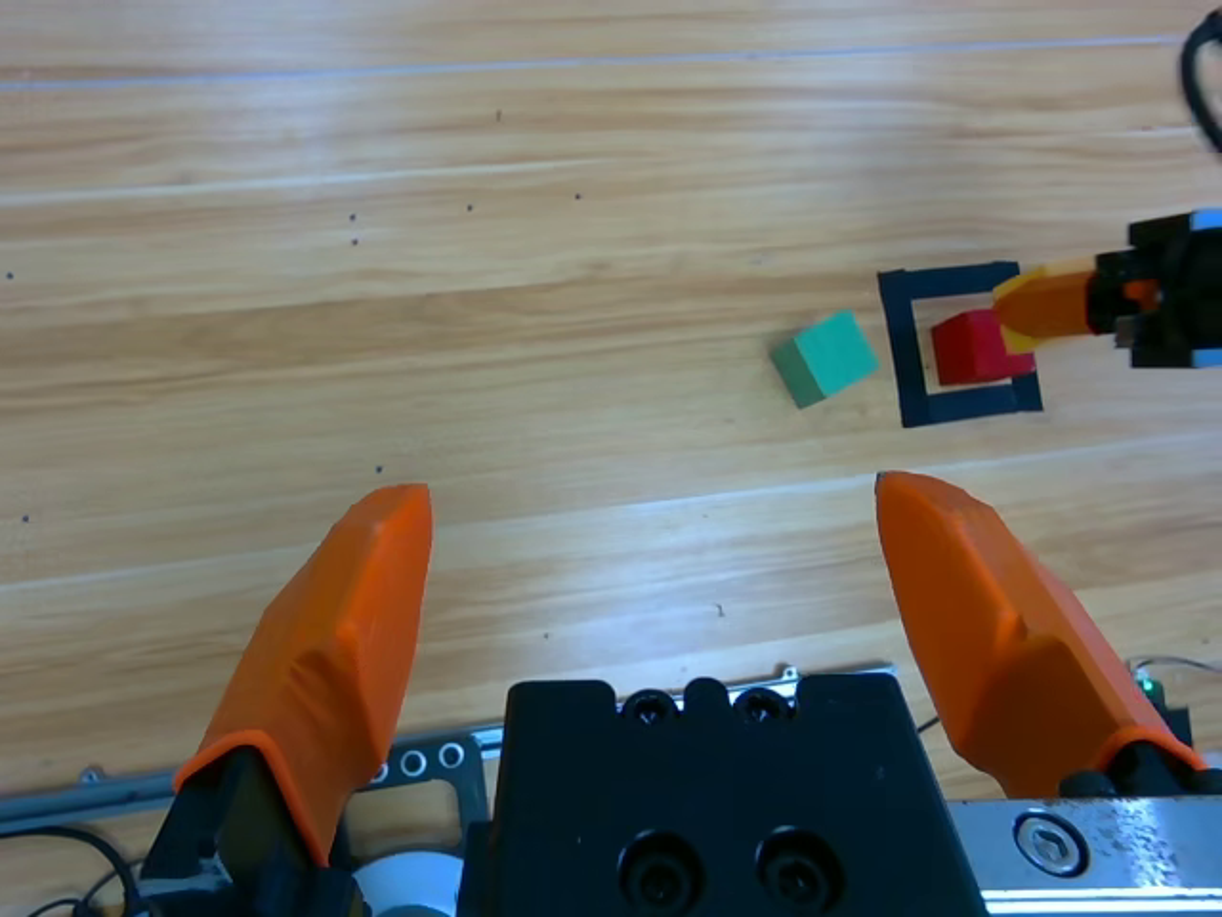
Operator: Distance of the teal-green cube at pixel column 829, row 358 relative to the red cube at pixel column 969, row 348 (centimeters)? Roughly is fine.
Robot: In the real scene, the red cube at pixel column 969, row 348 and the teal-green cube at pixel column 829, row 358 are separated by 9 cm, point to point.
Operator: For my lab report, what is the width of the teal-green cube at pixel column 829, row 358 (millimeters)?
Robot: Measured across, the teal-green cube at pixel column 829, row 358 comes to 53 mm.
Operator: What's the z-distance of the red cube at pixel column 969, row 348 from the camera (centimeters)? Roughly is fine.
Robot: Seen from the camera, the red cube at pixel column 969, row 348 lies at a depth of 45 cm.
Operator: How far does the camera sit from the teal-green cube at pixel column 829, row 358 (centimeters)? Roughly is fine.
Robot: The estimated depth of the teal-green cube at pixel column 829, row 358 from the camera is 43 cm.
